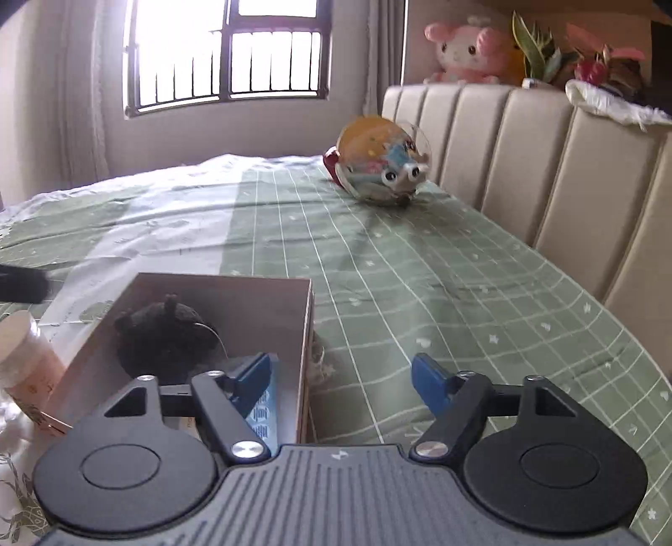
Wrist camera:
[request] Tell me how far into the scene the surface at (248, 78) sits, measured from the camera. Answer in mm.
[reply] Approx. 1670 millimeters
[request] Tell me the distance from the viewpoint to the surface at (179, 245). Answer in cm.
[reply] Approx. 49.9 centimeters
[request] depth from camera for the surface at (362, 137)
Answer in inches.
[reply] Approx. 26.4 inches
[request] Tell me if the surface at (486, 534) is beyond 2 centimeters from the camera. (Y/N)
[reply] Y
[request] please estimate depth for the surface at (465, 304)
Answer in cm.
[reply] Approx. 38.5 centimeters
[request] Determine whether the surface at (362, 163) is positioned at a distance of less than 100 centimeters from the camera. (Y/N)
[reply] Y
